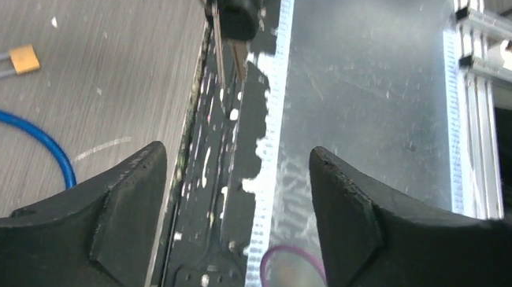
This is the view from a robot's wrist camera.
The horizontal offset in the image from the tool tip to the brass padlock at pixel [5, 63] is 27.8 centimeters left.
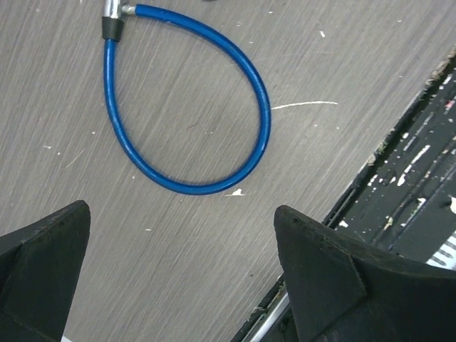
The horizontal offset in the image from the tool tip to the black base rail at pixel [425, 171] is 25.6 centimeters right.
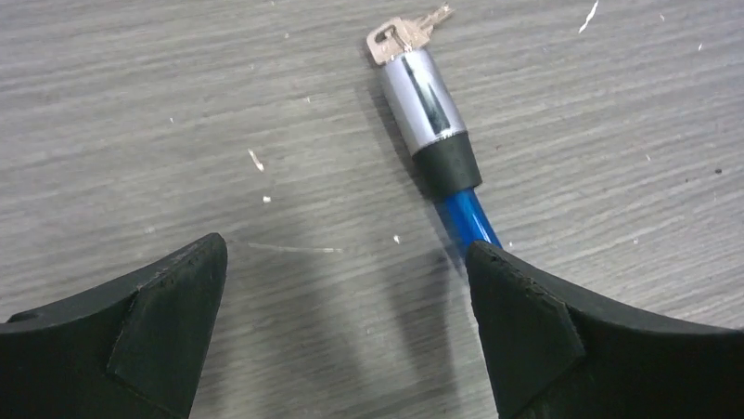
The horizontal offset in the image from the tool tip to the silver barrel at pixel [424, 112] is 3.2 centimeters right.
